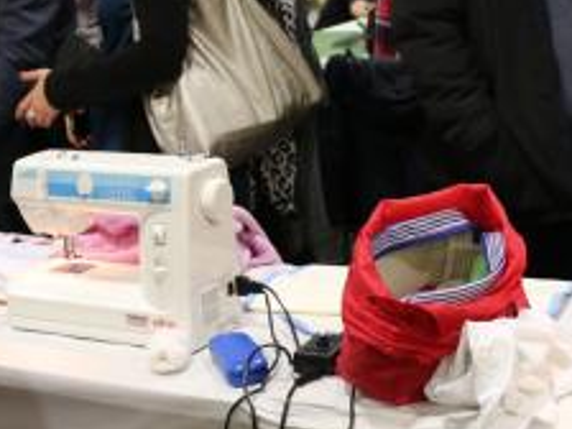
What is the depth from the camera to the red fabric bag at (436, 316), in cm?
145.0
